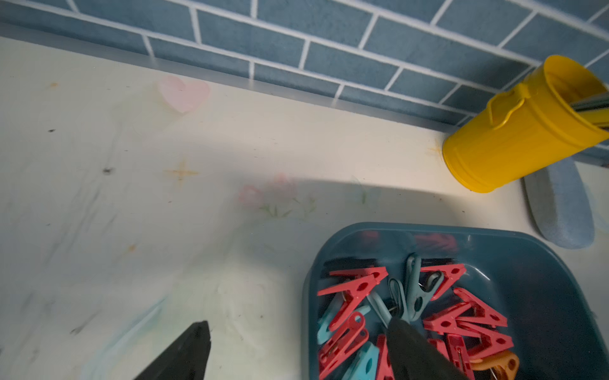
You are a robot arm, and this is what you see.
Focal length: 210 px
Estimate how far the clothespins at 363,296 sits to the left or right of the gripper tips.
From here, 2.2 inches to the right.

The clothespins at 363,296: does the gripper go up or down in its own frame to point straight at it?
Shift down.

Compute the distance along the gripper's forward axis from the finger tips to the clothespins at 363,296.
Roughly 2.7 inches.

